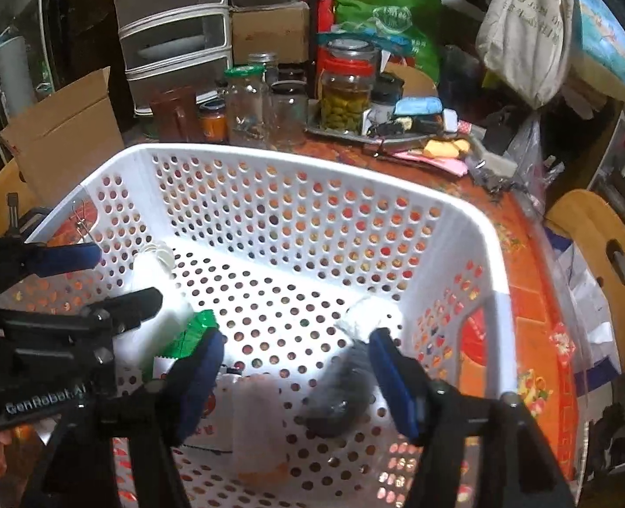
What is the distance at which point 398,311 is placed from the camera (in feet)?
0.749

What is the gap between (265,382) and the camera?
0.564 ft

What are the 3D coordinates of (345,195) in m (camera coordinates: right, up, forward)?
(0.023, 0.040, 0.182)

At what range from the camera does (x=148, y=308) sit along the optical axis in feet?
0.410

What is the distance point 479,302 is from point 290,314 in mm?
149

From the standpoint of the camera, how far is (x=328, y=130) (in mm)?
448

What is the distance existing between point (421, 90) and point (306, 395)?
0.865 metres

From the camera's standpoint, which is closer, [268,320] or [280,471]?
[280,471]

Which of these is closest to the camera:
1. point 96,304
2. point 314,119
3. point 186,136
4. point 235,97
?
point 96,304

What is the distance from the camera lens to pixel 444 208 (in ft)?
0.520

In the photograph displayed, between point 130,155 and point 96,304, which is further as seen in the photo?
point 130,155

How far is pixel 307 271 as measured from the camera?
0.790 ft

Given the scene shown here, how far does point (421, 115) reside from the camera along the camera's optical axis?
420mm

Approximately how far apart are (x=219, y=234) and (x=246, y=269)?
4.2 centimetres

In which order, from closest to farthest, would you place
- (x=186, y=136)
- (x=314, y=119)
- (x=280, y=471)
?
(x=280, y=471), (x=186, y=136), (x=314, y=119)

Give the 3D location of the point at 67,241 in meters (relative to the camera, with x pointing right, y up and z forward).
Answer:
(-0.200, 0.012, 0.152)

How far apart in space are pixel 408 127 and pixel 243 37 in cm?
64.3

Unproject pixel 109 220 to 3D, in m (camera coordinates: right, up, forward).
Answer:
(-0.184, 0.032, 0.194)

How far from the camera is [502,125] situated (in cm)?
39.3

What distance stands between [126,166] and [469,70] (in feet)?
3.434

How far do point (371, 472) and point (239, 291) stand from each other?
18.8cm

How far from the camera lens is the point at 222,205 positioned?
0.733ft

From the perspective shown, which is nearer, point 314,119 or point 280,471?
point 280,471
